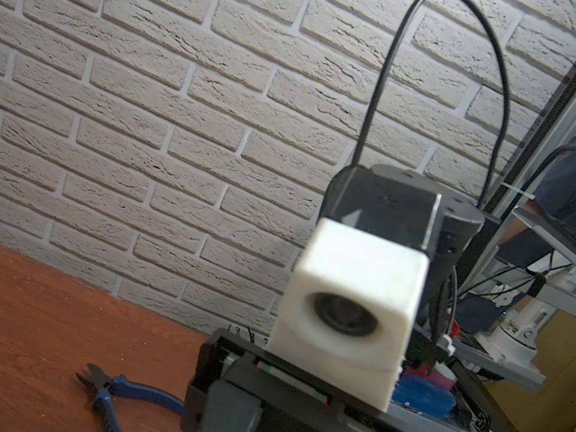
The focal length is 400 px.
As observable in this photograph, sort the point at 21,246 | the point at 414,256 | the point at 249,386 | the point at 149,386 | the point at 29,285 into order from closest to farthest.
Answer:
1. the point at 414,256
2. the point at 249,386
3. the point at 149,386
4. the point at 29,285
5. the point at 21,246

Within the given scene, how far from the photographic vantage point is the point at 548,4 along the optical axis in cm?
63.4

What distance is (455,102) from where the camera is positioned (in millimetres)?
661

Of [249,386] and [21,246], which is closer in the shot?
[249,386]

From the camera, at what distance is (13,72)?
0.566 m

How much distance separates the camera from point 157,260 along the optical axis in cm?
68.7

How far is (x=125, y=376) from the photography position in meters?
0.479

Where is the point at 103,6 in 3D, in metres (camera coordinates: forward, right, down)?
(0.554, -0.270, -0.285)

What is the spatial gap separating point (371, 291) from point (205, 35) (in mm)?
565

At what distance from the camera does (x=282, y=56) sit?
1.984 feet

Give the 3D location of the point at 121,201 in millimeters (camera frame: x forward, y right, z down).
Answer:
(646, -287, -23)

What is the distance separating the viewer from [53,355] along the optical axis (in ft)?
1.535

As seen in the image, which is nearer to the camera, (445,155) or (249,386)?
(249,386)

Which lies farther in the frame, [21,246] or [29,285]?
[21,246]

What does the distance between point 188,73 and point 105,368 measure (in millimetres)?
417

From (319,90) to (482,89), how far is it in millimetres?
236

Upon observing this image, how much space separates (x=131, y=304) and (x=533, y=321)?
1.105 meters

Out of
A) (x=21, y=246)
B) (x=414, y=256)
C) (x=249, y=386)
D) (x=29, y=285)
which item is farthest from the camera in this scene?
(x=21, y=246)

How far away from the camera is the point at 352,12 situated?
23.57 inches

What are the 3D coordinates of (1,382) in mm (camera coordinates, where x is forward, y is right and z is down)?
(399, -329, 180)

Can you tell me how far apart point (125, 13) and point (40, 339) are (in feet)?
1.469

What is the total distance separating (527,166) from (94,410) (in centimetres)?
69.0

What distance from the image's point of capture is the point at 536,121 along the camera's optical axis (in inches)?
27.03
